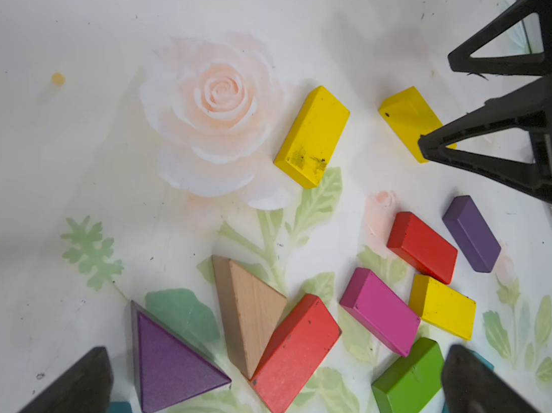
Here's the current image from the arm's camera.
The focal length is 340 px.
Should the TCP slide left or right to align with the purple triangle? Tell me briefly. Left for the purple triangle.
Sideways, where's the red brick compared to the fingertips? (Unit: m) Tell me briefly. Something like 0.008 meters to the right.
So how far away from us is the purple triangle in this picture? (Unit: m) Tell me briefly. 0.153 meters from the camera.
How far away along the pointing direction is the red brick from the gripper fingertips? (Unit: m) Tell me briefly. I'd say 0.071 meters.
